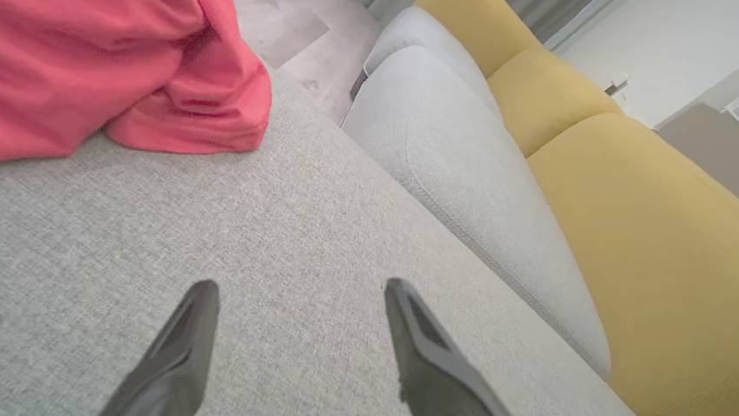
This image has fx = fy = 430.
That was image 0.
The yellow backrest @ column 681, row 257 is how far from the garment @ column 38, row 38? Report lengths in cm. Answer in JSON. {"value_cm": 108}
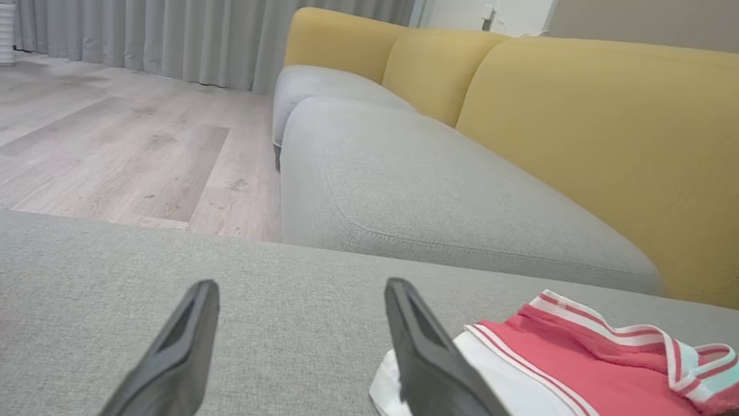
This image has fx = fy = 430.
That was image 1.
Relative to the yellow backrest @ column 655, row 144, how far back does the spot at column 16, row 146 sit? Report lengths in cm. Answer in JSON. {"value_cm": 47}
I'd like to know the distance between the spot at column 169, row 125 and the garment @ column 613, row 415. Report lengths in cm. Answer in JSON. {"value_cm": 218}
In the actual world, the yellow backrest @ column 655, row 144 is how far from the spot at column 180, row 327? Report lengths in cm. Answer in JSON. {"value_cm": 97}
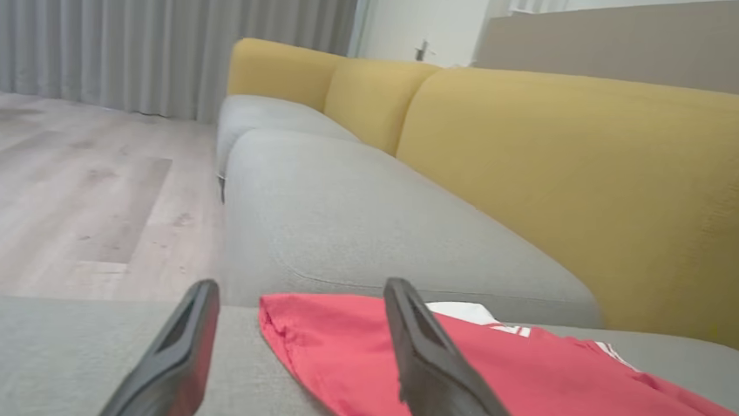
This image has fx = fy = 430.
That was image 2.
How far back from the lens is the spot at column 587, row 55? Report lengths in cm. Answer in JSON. {"value_cm": 135}
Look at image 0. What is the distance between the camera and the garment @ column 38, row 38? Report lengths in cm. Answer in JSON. {"value_cm": 13}
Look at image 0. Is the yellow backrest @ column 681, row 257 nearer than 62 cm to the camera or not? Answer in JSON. {"value": false}
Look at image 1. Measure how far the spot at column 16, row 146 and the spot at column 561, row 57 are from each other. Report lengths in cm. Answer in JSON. {"value_cm": 172}
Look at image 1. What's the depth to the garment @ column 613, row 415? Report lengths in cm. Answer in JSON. {"value_cm": 25}
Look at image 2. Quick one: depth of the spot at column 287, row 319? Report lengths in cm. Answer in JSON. {"value_cm": 35}
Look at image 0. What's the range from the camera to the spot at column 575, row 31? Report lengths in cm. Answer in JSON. {"value_cm": 320}
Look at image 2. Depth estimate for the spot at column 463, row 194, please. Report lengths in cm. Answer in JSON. {"value_cm": 123}
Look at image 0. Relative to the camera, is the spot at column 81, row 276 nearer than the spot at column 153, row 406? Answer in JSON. {"value": false}
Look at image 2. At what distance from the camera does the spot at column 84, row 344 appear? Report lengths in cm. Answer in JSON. {"value_cm": 26}
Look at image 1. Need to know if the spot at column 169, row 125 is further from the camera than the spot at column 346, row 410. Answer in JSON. {"value": true}
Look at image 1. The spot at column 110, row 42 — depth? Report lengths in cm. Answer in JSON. {"value_cm": 311}
